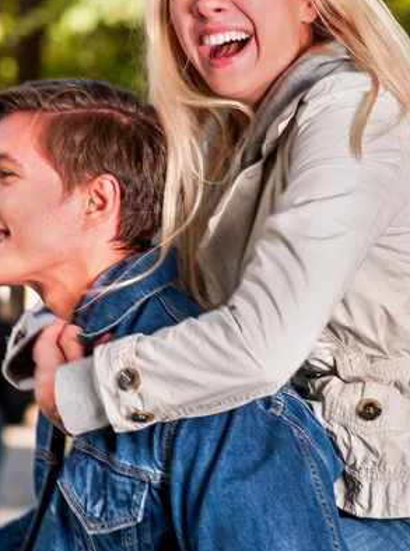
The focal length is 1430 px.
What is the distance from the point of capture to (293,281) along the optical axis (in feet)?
7.62

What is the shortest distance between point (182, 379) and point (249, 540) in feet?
0.90

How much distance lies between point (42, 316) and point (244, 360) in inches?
32.2

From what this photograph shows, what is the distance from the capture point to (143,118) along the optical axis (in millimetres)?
2845

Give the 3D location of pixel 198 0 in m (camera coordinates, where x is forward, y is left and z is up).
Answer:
(2.88, 0.01, 0.56)

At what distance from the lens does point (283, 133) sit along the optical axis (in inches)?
106

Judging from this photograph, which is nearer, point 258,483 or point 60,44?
point 258,483

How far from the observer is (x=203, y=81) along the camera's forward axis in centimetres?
308

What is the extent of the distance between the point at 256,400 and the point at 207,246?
0.54 meters

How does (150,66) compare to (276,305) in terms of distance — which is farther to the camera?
(150,66)

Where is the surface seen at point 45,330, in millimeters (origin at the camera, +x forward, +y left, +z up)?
(2694, 301, -104)

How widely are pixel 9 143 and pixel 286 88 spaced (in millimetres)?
546

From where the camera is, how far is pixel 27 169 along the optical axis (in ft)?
8.88

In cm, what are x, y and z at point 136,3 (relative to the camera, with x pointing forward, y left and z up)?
(1253, 60, 240)

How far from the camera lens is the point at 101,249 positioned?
2735mm

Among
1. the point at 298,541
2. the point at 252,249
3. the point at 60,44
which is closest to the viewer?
the point at 298,541

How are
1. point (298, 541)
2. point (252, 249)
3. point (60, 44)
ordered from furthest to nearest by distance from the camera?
1. point (60, 44)
2. point (252, 249)
3. point (298, 541)

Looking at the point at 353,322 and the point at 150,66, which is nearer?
the point at 353,322

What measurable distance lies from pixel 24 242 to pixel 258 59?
607 millimetres

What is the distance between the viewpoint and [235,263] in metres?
2.86

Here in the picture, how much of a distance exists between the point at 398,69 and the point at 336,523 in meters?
0.90

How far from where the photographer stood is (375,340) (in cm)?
261

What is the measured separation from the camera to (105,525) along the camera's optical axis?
2445 millimetres
